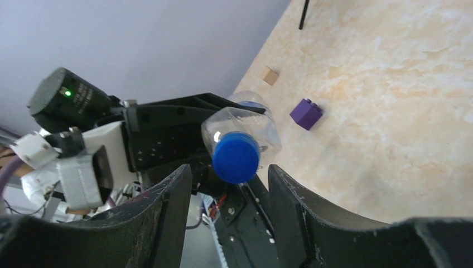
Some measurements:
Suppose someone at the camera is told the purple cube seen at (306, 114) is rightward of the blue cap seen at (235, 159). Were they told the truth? Yes.
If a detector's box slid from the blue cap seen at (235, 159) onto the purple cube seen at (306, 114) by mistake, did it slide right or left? Right.
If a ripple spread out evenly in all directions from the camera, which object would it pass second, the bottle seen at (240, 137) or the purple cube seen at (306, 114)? The purple cube.
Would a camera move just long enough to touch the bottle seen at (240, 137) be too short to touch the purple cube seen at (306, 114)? Yes.
